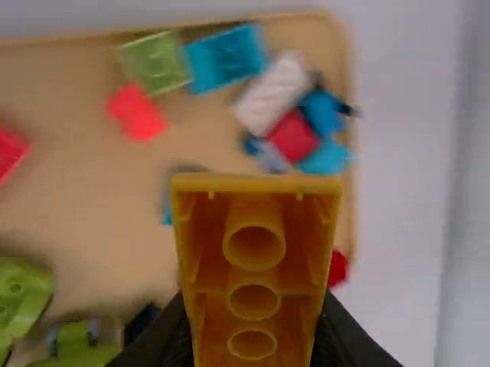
required jaw opening for the light green block at pixel (154,60) - 3.9 centimetres
depth of the light green block at pixel (154,60) - 18.1 centimetres
the orange-yellow block at pixel (254,235) camera depth - 6.5 centimetres
est. distance the light green block at pixel (154,60) to the orange-yellow block at pixel (254,235) - 15.7 centimetres
